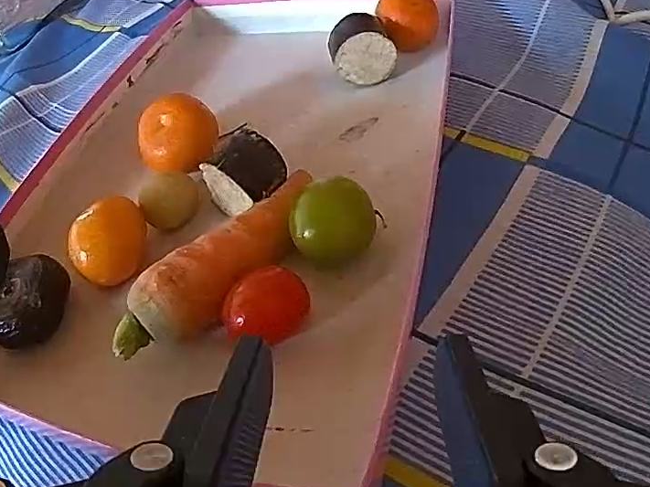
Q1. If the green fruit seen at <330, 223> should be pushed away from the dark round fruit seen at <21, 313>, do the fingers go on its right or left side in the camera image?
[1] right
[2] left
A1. 2

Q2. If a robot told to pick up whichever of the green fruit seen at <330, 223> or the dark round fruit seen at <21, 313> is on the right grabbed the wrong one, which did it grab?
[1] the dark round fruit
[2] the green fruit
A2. 1

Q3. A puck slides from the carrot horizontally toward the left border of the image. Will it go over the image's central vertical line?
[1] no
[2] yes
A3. 1

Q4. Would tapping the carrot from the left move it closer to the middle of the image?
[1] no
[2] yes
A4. 2

